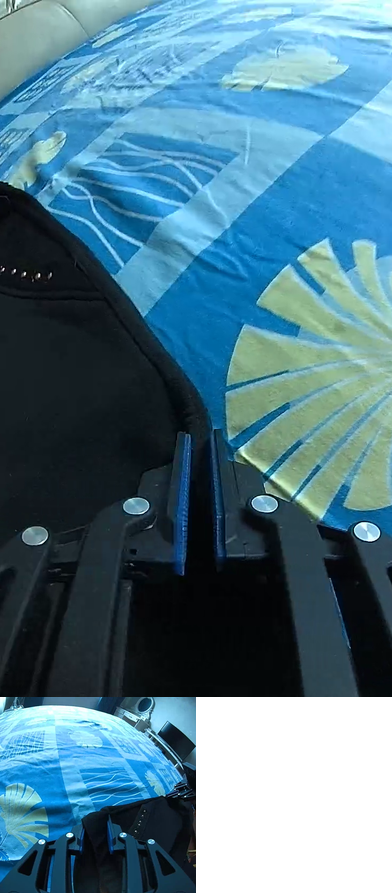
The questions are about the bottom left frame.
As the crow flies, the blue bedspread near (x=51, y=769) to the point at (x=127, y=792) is 17.8 cm.
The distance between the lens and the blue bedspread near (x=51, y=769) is 16.9 cm.
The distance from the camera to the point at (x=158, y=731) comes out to 156.9 cm.
